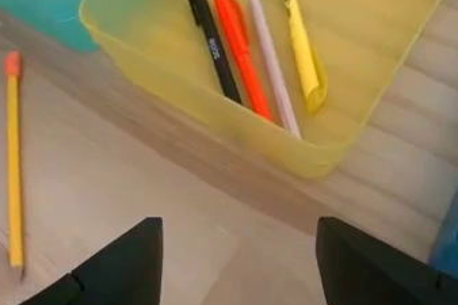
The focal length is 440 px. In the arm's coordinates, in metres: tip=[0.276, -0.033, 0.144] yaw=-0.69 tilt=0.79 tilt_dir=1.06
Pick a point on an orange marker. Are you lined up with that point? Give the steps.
Orange marker: pixel (228, 7)
Where the gripper would land if it went straight down: (275, 300)
Error right in the image ≈ -0.023 m
Error up in the image ≈ 0.210 m
Image right, in the arm's axes = (cos(yaw), sin(yaw)) = (cos(-0.69), sin(-0.69)) = (0.771, -0.637)
Image up, in the arm's axes = (-sin(yaw), cos(yaw)) = (0.637, 0.771)
Move = error right × image right + error up × image up = -0.023 × (0.771, -0.637) + 0.210 × (0.637, 0.771) = (0.116, 0.177) m
Target = tip + move = (0.276, -0.033) + (0.116, 0.177) = (0.392, 0.144) m
Distance to move = √(0.116² + 0.177²) = 0.212 m
Lined up (within 0.02 m)? 0.212 ≥ 0.02, so no
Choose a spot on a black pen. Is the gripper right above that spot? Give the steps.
Black pen: pixel (198, 0)
Where the gripper would land if it went straight down: (275, 300)
Error right in the image ≈ -0.046 m
Error up in the image ≈ 0.219 m
Image right, in the arm's axes = (cos(yaw), sin(yaw)) = (cos(-0.69), sin(-0.69)) = (0.771, -0.637)
Image up, in the arm's axes = (-sin(yaw), cos(yaw)) = (0.637, 0.771)
Move = error right × image right + error up × image up = -0.046 × (0.771, -0.637) + 0.219 × (0.637, 0.771) = (0.104, 0.198) m
Target = tip + move = (0.276, -0.033) + (0.104, 0.198) = (0.380, 0.165) m
Distance to move = √(0.104² + 0.198²) = 0.224 m
Lined up (within 0.02 m)? 0.224 ≥ 0.02, so no
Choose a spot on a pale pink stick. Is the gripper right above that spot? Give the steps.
Pale pink stick: pixel (277, 75)
Where the gripper would land if it went straight down: (275, 300)
Error right in the image ≈ 0.010 m
Error up in the image ≈ 0.148 m
Image right, in the arm's axes = (cos(yaw), sin(yaw)) = (cos(-0.69), sin(-0.69)) = (0.771, -0.637)
Image up, in the arm's axes = (-sin(yaw), cos(yaw)) = (0.637, 0.771)
Move = error right × image right + error up × image up = 0.010 × (0.771, -0.637) + 0.148 × (0.637, 0.771) = (0.102, 0.108) m
Target = tip + move = (0.276, -0.033) + (0.102, 0.108) = (0.378, 0.075) m
Distance to move = √(0.102² + 0.108²) = 0.149 m
Lined up (within 0.02 m)? 0.149 ≥ 0.02, so no
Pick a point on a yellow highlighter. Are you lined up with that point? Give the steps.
Yellow highlighter: pixel (309, 67)
Where the gripper would land if it went straight down: (275, 300)
Error right in the image ≈ 0.032 m
Error up in the image ≈ 0.151 m
Image right, in the arm's axes = (cos(yaw), sin(yaw)) = (cos(-0.69), sin(-0.69)) = (0.771, -0.637)
Image up, in the arm's axes = (-sin(yaw), cos(yaw)) = (0.637, 0.771)
Move = error right × image right + error up × image up = 0.032 × (0.771, -0.637) + 0.151 × (0.637, 0.771) = (0.121, 0.096) m
Target = tip + move = (0.276, -0.033) + (0.121, 0.096) = (0.397, 0.063) m
Distance to move = √(0.121² + 0.096²) = 0.154 m
Lined up (within 0.02 m)? 0.154 ≥ 0.02, so no
